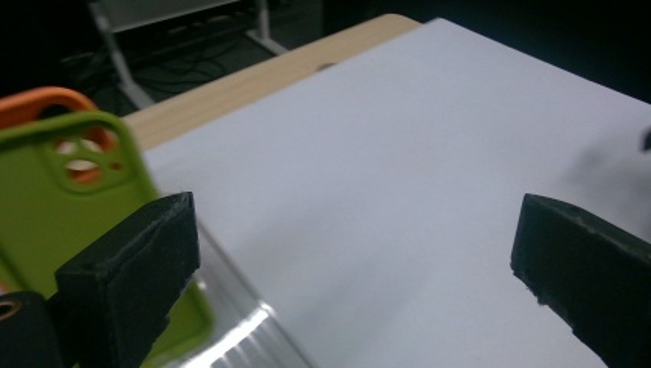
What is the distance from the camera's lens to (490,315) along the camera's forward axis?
24.6 centimetres

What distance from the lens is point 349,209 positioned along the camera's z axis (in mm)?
301

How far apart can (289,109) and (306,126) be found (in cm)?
3.7

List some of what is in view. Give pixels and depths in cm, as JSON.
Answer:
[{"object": "orange case", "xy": [36, 105], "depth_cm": 14.8}]

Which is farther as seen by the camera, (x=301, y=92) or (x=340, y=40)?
(x=340, y=40)

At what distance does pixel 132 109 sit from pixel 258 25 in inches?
31.62

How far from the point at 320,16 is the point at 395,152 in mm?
2106

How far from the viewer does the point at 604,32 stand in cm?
68.7

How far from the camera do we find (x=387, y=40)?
1.853 ft

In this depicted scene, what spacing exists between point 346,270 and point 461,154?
18.9cm

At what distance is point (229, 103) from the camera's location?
1.409 ft

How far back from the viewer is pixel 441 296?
0.829ft

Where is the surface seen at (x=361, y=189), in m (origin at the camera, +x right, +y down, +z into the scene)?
(0.034, 0.005, 0.317)

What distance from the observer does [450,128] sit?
0.386 meters

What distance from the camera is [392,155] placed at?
35.0 cm

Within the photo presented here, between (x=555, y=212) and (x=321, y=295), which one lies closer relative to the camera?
(x=555, y=212)

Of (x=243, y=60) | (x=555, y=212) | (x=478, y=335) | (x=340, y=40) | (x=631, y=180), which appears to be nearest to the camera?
(x=555, y=212)

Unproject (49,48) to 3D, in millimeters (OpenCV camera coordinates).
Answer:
(-880, -435, 1056)
